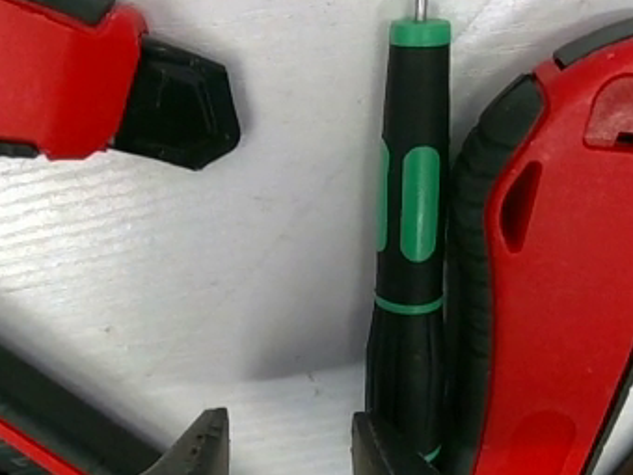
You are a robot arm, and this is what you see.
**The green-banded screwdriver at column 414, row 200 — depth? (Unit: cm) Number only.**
12.8

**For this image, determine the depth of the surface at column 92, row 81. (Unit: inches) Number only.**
4.7

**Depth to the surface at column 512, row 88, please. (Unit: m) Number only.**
0.122

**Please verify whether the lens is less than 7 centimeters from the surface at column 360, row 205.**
no

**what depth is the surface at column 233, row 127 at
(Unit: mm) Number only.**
131

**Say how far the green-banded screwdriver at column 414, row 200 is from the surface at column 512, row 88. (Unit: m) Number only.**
0.024

